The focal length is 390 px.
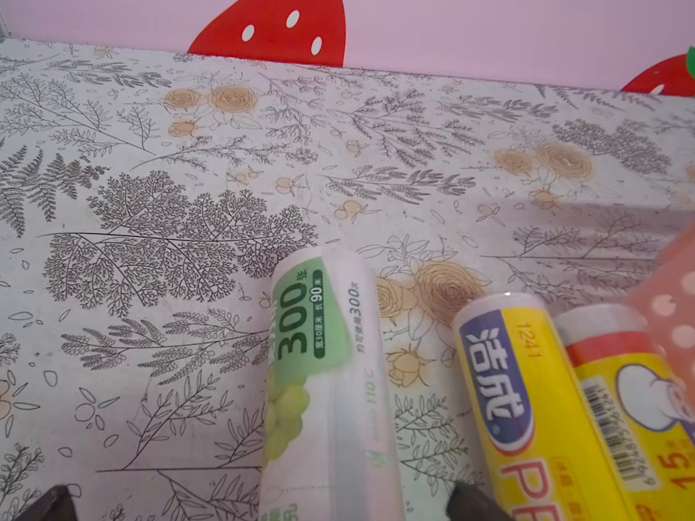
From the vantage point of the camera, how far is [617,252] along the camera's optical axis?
279mm

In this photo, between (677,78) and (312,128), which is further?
(677,78)

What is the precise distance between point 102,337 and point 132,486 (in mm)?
68

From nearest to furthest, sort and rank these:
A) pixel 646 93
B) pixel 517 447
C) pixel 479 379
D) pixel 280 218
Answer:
pixel 517 447 → pixel 479 379 → pixel 280 218 → pixel 646 93

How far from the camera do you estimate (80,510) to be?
12.8 cm

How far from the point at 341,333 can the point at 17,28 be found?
447 millimetres

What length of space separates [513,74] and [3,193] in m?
0.46

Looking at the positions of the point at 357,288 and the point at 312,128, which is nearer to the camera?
the point at 357,288

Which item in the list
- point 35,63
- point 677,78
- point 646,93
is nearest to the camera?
point 35,63

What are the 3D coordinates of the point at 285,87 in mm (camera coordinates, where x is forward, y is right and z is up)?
(337, -56, 139)

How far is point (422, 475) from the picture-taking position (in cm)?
16.8

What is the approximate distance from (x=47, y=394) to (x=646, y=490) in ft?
0.76

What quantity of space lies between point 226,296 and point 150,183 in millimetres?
100

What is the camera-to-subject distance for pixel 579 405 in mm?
151

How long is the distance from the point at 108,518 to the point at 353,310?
120 millimetres

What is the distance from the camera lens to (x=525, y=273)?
0.827 feet

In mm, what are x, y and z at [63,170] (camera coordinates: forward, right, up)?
(229, -189, 57)

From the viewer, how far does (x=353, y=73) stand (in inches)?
14.65

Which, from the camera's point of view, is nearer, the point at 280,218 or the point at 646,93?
the point at 280,218

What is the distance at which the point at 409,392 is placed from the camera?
18.9 centimetres

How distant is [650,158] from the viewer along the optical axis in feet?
1.17

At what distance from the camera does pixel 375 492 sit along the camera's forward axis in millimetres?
116

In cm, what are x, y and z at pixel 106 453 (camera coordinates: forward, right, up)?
(14.2, -9.9, -7.5)
